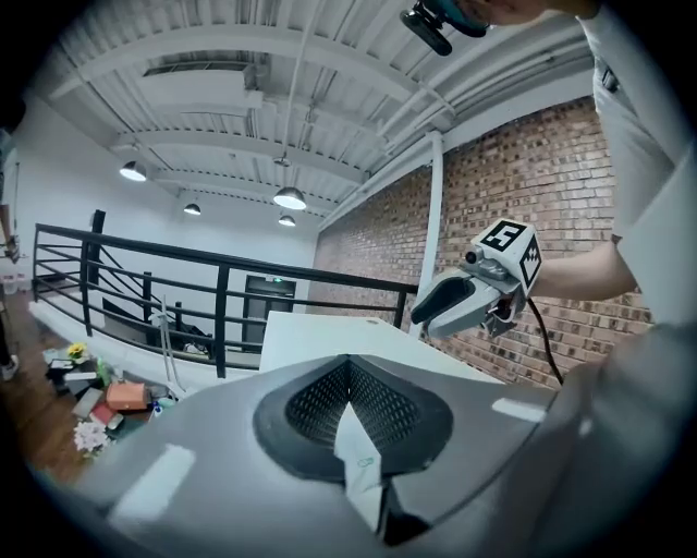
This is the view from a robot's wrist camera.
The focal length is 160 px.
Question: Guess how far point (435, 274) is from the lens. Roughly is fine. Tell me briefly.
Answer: Point (435, 274) sits about 1.4 m away.

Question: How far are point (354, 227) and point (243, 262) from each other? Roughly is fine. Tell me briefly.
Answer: Just about 2.6 m.

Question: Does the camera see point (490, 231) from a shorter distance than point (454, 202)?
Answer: Yes.

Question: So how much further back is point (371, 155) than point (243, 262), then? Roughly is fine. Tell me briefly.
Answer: It's 1.5 m farther away.

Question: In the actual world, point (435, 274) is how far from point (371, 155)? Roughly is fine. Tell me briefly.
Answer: Roughly 2.3 m in a straight line.

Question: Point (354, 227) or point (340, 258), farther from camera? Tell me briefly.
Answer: Point (340, 258) is deeper.

